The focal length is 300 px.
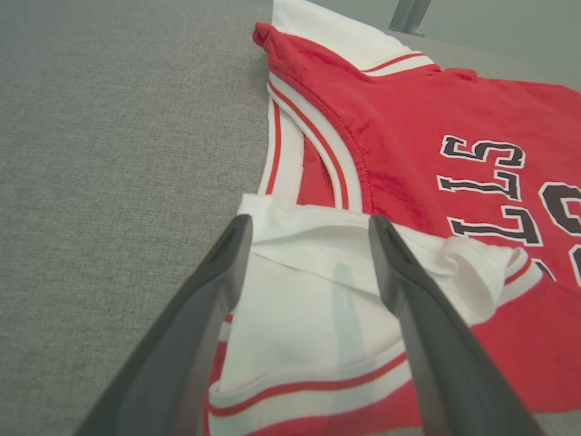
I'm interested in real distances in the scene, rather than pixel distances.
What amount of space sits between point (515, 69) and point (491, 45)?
414mm

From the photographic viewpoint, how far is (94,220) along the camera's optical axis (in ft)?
0.486

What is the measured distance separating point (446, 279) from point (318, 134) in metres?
0.107

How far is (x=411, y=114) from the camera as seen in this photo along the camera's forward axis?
0.210 meters

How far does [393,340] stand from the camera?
12.3 cm

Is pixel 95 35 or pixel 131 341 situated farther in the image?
pixel 95 35

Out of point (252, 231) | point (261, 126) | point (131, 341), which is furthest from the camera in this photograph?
point (261, 126)

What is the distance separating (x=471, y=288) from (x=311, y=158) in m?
0.108

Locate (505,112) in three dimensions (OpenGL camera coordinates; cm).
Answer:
(18.0, 8.8, -23.2)

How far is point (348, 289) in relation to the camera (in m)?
0.133

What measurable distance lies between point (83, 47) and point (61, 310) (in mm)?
195

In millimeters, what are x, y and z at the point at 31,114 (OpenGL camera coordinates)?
(-157, 63, -176)

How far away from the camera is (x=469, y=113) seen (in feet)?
0.732

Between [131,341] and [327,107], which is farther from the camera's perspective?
[327,107]

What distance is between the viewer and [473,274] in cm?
12.4

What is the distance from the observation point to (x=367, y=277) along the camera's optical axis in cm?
13.5

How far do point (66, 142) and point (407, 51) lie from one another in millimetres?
258

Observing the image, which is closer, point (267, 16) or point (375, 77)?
point (375, 77)

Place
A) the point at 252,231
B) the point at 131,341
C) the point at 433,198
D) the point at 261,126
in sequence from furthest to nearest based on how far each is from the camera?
1. the point at 261,126
2. the point at 433,198
3. the point at 131,341
4. the point at 252,231

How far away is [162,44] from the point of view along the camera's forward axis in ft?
0.740

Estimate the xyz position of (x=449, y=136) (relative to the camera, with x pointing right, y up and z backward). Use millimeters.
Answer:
(115, 59, -205)

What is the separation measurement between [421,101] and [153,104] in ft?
0.632

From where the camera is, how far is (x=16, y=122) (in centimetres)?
17.3
